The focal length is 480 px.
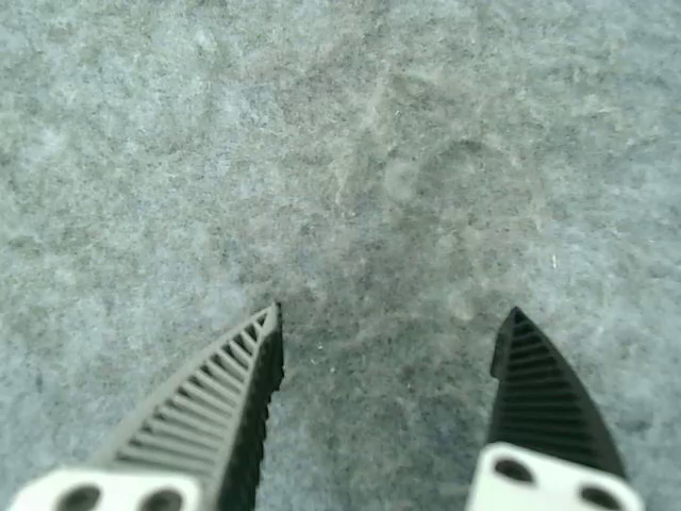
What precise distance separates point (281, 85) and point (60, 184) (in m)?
0.074

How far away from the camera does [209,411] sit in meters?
0.092

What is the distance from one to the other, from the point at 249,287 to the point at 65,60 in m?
0.097

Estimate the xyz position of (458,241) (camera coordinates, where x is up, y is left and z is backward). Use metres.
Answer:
(0.006, -0.036, -0.144)

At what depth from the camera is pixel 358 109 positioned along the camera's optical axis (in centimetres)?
15.3

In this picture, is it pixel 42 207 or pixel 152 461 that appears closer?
pixel 152 461

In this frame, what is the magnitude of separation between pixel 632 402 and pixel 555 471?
3.41 inches

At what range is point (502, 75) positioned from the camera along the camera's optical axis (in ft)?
0.510

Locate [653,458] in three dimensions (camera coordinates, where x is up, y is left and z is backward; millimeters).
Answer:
(-55, -88, -133)

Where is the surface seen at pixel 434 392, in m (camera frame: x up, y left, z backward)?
(-0.037, -0.027, -0.136)

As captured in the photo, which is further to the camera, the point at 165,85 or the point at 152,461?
the point at 165,85

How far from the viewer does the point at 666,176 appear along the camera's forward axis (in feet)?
0.487

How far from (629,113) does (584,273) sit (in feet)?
0.181

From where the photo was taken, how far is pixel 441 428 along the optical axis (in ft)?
0.441

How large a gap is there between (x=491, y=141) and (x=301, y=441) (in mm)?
106

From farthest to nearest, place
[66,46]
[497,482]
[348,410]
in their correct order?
1. [66,46]
2. [348,410]
3. [497,482]

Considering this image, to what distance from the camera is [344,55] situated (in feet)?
0.515

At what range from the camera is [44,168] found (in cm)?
14.7

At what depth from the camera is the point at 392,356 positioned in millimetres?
138

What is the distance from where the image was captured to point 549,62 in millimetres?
156

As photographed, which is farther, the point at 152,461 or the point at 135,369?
the point at 135,369

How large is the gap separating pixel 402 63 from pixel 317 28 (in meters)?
0.031

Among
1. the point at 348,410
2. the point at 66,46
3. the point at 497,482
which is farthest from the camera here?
the point at 66,46
